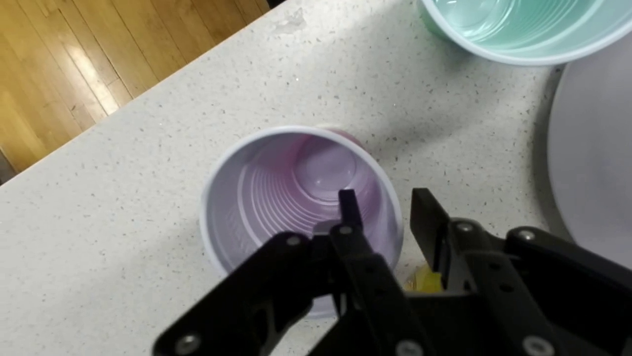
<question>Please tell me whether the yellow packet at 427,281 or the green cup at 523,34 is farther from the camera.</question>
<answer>yellow packet</answer>
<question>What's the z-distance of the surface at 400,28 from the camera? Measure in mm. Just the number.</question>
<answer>242</answer>
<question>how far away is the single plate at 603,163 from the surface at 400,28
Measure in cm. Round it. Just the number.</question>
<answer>16</answer>
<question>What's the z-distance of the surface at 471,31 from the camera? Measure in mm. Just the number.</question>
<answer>235</answer>
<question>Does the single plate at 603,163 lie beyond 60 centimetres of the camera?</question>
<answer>No.</answer>
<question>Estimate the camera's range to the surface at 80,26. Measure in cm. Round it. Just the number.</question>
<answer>120</answer>
